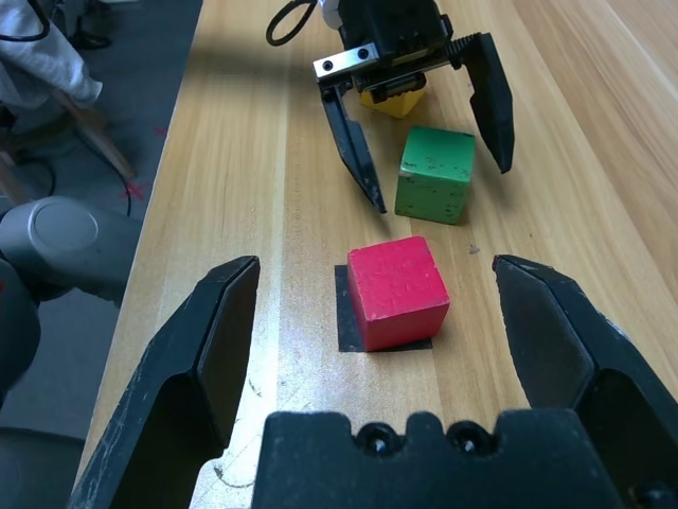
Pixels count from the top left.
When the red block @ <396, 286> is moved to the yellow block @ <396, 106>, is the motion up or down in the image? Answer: up
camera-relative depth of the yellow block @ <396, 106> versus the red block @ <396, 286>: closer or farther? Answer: farther
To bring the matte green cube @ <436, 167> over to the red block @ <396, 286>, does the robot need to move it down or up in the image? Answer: down
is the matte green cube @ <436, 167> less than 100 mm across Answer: yes
